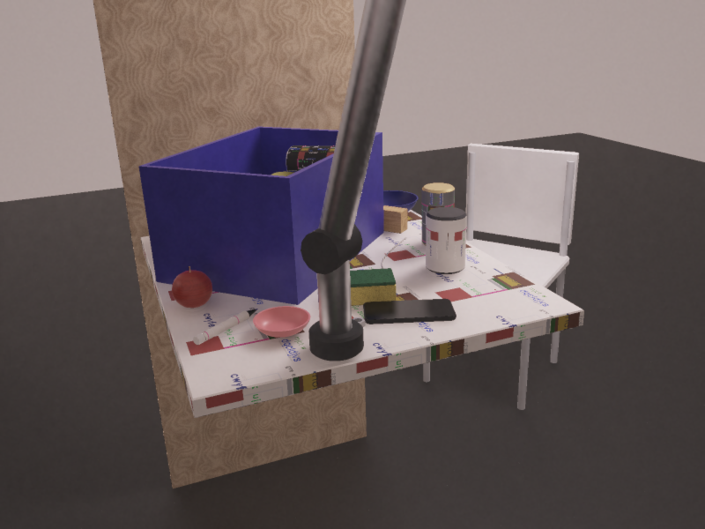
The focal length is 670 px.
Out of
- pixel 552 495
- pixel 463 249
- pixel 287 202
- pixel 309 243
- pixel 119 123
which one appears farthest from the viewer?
pixel 552 495

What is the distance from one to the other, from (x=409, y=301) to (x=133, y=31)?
3.290 ft

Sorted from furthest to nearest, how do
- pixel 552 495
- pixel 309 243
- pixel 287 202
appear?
pixel 552 495 > pixel 287 202 > pixel 309 243

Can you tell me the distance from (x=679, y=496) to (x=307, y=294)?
1.45 meters

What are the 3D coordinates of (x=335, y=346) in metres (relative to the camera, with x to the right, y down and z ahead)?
(-0.024, 0.116, 0.939)

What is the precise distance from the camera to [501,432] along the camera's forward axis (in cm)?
227.4

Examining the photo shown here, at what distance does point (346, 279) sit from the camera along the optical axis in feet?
3.05

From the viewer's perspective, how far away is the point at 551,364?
268.0 centimetres

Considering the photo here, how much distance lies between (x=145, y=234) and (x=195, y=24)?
55.0 centimetres

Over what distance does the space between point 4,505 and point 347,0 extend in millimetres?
1780

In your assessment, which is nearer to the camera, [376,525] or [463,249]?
[463,249]

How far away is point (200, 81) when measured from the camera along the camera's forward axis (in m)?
1.70

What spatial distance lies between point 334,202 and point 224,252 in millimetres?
354

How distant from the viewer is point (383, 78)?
2.612ft

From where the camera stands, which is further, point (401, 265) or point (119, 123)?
point (119, 123)

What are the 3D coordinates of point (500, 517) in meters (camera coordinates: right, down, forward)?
(0.423, 0.720, 1.905)

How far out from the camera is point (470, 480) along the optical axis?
205.5 centimetres

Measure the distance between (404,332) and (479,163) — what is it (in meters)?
1.70

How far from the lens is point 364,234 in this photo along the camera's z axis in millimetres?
1368

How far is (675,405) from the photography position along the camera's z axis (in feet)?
7.84

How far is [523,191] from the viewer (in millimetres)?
2536

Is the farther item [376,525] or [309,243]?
[376,525]

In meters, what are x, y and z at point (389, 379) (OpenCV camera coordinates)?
(0.143, 0.450, 2.614)
